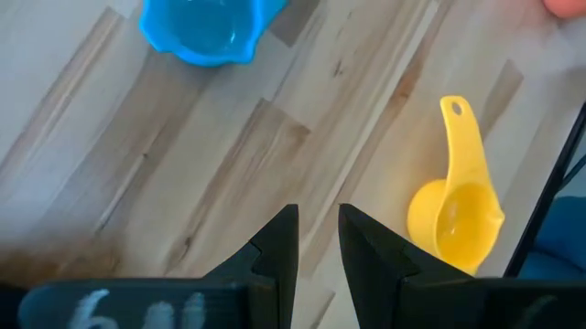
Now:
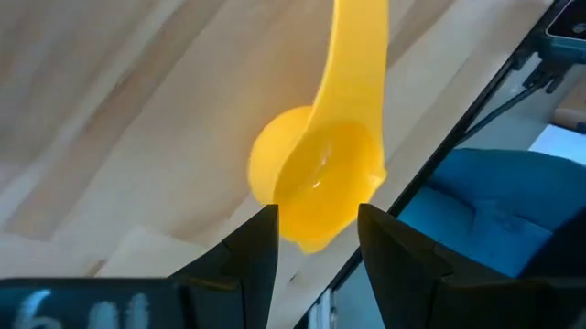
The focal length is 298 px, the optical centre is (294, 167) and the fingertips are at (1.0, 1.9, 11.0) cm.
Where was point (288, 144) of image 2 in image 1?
[435, 206]
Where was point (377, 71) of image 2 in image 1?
[479, 150]
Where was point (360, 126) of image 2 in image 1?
[476, 185]
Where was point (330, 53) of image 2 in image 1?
[449, 145]
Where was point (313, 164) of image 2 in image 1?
[447, 216]
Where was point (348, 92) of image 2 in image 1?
[465, 165]
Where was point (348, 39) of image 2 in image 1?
[458, 137]
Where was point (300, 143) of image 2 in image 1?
[444, 203]
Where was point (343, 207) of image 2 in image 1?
[477, 246]
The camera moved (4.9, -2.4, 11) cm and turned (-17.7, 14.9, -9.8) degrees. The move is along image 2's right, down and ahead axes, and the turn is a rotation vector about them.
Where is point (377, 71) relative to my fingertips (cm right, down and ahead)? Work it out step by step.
Same point in image 1: (479, 150)
Lens distortion: small, but the parallax is too slight for a reliable depth
Depth by eye ≈ 13.5 cm
Right of the camera = (x - centre x) * depth / focal length = (377 - 294) * 13.5 / 298 = 3.8 cm
Down from the camera = (y - centre y) * depth / focal length = (71 - 167) * 13.5 / 298 = -4.3 cm
From the fingertips = (right, down, depth) - fingertips = (3.8, -4.3, 13.5) - (1.0, 1.9, 11.0) = (2.8, -6.2, 2.5) cm
If I closed now, would that point be between the fingertips? no
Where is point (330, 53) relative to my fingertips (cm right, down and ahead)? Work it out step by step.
Same point in image 1: (449, 145)
Lens distortion: small
With the camera's turn undone = (449, 145) rotated by (17.7, -14.9, 9.8) degrees = (375, 74)
Shift in x = 375 - 330 = 45 px
Pixels from centre = 375 - 294 = 81 px
Depth = (focal length * move right - pixels from centre * move ahead) / shift = (298 * 4.9 - 81 * 11) / 45 = (1460.2 - 891) / 45 = 569.2 / 45 = 12.6 cm
Right of the camera = (x - centre x) * depth / focal length = (330 - 294) * 12.6 / 298 = 1.5 cm
Down from the camera = (y - centre y) * depth / focal length = (53 - 167) * 12.6 / 298 = -4.8 cm
From the fingertips = (right, down, depth) - fingertips = (1.5, -4.8, 12.6) - (1.0, 1.9, 11.0) = (0.5, -6.7, 1.6) cm
If I closed now, would that point be between the fingertips? no
